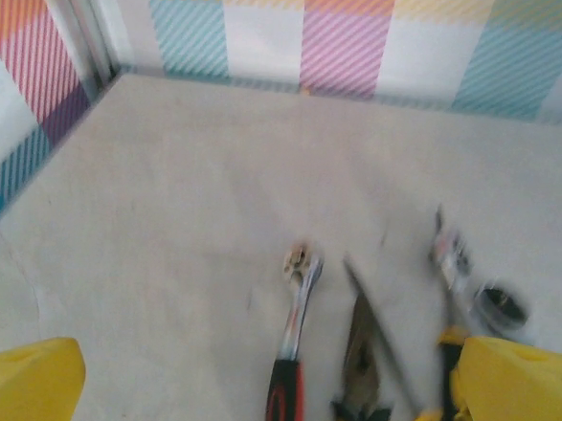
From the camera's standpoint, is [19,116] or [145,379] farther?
[19,116]

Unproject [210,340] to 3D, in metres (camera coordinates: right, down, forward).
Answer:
(-0.047, 0.086, 0.244)

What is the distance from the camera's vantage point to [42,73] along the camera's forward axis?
402mm

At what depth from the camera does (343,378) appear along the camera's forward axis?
0.23 meters

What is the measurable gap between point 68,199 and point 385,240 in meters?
0.27

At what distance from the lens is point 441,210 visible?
0.32m

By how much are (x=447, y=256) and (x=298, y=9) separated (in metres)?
0.28

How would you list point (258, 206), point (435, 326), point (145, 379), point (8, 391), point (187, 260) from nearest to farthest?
point (8, 391), point (145, 379), point (435, 326), point (187, 260), point (258, 206)

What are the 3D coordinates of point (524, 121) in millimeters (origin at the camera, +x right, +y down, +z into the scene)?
(253, -93, 398)

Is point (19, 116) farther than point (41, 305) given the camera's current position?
Yes

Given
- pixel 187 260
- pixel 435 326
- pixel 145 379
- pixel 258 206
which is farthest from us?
pixel 258 206

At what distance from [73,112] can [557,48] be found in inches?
20.83

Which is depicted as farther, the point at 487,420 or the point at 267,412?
the point at 267,412

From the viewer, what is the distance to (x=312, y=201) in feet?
1.06

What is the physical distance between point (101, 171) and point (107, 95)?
4.94 inches

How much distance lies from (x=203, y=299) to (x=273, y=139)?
0.18 meters

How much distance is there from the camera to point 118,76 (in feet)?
1.58

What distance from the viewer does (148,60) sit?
465 mm

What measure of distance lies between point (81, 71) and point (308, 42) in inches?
11.09

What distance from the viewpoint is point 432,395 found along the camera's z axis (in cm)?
22.6

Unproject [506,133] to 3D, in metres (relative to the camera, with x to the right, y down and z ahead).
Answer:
(0.227, -0.077, 0.384)

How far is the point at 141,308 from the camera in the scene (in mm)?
257

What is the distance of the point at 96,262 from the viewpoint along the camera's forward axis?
0.28 meters
